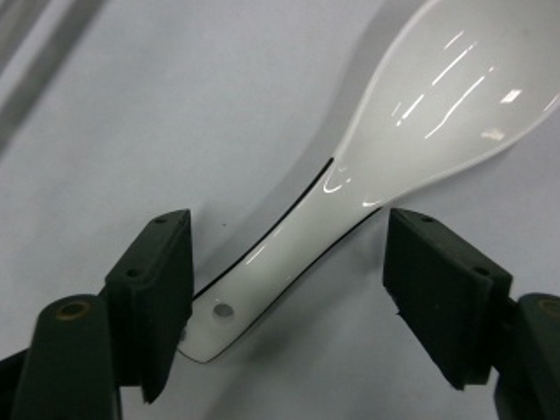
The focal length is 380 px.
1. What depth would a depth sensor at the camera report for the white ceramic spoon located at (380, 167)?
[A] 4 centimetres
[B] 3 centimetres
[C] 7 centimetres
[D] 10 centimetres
[D] 10 centimetres
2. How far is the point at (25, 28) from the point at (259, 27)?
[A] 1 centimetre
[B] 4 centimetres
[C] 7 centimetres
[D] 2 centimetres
[C] 7 centimetres
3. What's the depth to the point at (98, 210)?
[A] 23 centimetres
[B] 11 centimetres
[B] 11 centimetres
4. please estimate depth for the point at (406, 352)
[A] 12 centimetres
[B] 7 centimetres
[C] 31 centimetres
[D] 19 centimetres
[A] 12 centimetres
